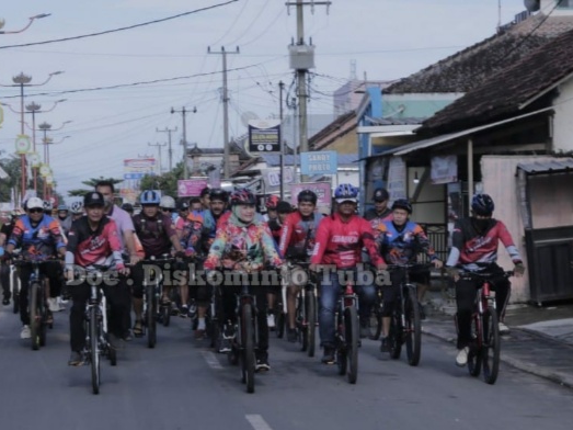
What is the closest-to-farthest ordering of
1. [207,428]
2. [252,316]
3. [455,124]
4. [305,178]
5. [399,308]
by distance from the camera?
[207,428] → [252,316] → [399,308] → [455,124] → [305,178]

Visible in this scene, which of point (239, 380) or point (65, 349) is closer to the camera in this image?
point (239, 380)

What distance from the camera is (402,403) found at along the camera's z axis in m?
9.89

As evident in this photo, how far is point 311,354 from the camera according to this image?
1332cm

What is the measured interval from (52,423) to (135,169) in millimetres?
70583

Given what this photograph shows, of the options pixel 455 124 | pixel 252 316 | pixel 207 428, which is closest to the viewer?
pixel 207 428

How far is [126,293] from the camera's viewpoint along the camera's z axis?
450 inches

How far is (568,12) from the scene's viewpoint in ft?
137

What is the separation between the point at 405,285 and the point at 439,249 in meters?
12.7

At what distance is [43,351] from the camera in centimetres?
1377

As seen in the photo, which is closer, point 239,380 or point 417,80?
point 239,380

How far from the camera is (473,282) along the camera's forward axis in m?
11.5

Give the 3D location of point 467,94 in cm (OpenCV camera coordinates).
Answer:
(427, -283, 2605)

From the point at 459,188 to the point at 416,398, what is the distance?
1165 centimetres

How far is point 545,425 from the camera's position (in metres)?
9.01

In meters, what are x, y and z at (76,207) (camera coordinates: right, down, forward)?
(-3.33, -0.11, 17.24)

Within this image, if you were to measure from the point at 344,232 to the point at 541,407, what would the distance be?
10.1ft

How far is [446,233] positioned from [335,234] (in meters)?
12.4

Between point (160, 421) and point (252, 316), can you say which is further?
point (252, 316)

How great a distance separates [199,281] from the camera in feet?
47.1

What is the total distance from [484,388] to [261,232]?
271 centimetres

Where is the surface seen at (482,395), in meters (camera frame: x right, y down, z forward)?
(1.86, 1.71, 10.47)

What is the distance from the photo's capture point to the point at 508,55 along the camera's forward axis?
3860 cm
